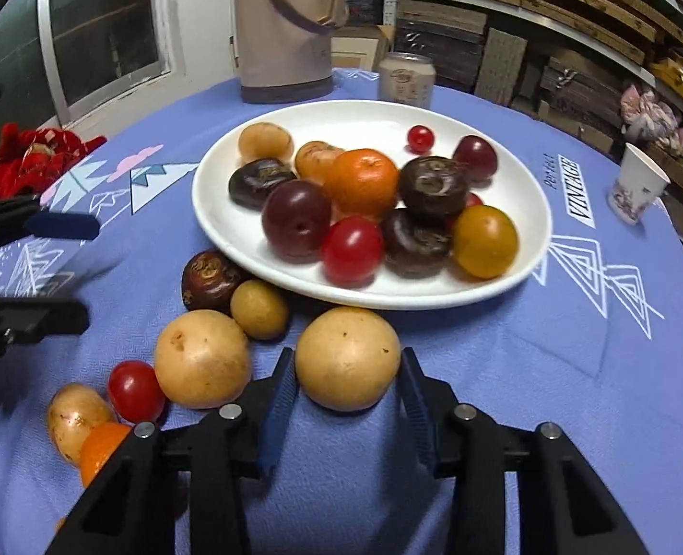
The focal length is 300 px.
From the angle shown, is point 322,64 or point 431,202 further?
point 322,64

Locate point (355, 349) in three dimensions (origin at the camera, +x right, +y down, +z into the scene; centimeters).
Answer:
(0.5, 2.6, 10.3)

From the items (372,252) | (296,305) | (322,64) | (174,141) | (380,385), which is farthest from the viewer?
(322,64)

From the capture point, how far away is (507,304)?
0.156 meters

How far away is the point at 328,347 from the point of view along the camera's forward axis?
4.12 inches

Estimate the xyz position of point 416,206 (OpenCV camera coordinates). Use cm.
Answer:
(3.8, -3.6, 14.4)

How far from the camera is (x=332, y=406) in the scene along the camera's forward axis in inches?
4.17

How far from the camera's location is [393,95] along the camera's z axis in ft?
0.915

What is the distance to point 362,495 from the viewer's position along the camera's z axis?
96mm

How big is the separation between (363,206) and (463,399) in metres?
0.114

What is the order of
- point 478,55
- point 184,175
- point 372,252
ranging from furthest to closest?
point 478,55 → point 184,175 → point 372,252

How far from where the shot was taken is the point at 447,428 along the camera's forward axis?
0.072 meters

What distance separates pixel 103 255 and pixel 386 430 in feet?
0.782

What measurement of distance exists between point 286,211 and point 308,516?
0.138 meters

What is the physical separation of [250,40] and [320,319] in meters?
0.432

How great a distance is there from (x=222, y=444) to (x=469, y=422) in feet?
0.220

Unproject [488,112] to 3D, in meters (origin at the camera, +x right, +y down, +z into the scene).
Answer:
(0.238, -0.271, 0.382)

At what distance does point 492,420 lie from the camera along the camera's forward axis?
69 mm

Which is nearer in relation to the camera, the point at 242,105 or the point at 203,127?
the point at 203,127

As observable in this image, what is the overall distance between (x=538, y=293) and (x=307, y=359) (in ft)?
0.501

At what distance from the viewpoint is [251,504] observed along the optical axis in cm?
9.2

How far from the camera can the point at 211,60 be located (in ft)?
3.391

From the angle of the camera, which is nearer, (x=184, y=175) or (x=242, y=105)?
(x=184, y=175)
